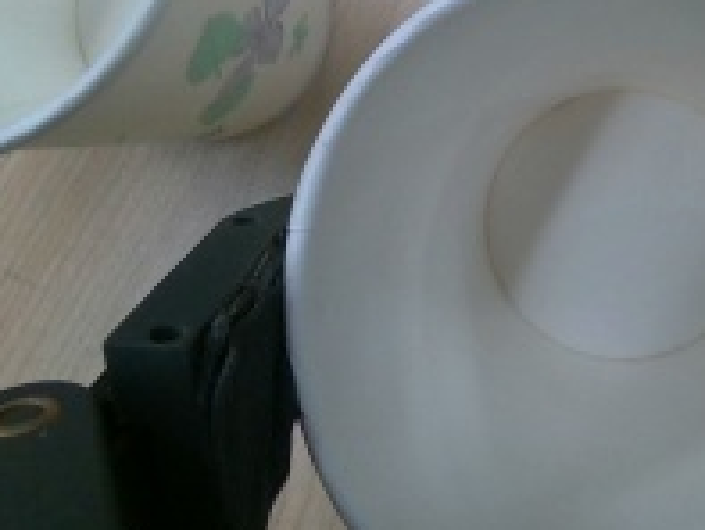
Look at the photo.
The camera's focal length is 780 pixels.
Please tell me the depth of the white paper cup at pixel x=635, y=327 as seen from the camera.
5.5 in

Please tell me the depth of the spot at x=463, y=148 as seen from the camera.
4.5 in

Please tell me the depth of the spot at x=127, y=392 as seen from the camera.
2.8 in

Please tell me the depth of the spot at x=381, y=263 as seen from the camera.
3.9 in

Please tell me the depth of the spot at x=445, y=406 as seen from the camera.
4.1 in

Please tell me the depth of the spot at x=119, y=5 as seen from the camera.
6.8 in

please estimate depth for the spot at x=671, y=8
3.2 in

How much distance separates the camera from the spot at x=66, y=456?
2.6 in

